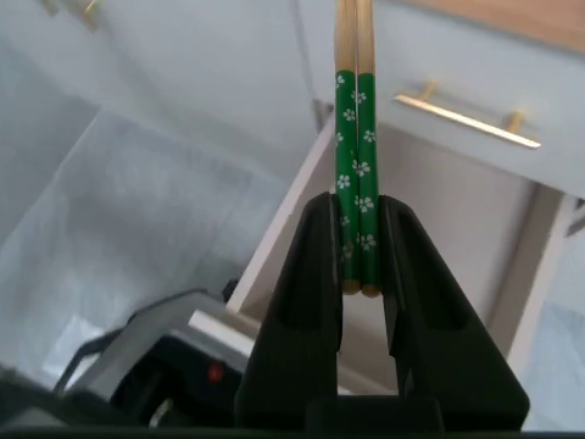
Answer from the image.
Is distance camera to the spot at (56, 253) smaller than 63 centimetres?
no

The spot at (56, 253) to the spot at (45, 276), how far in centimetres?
approx. 7.1 centimetres

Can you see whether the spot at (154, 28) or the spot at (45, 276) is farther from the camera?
the spot at (45, 276)

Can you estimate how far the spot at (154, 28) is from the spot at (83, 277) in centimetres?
approx. 86.0 centimetres

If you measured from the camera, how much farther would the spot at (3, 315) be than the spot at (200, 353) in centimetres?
approx. 38.6 centimetres

